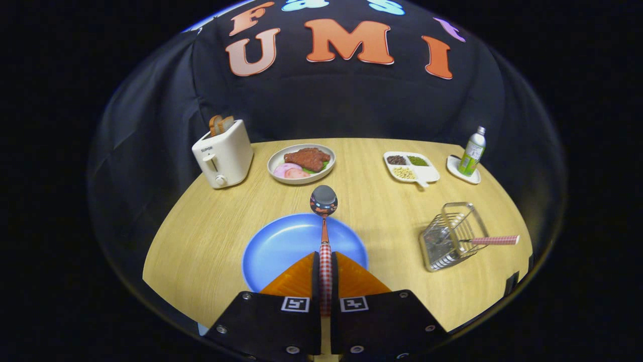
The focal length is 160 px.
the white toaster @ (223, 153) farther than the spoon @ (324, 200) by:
5 in.
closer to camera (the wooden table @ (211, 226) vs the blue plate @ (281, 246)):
The blue plate.
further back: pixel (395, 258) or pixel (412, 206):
Pixel (412, 206).
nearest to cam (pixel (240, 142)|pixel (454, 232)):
Pixel (454, 232).
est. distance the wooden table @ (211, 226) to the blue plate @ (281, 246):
8 in.
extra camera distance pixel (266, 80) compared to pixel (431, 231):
12 in.
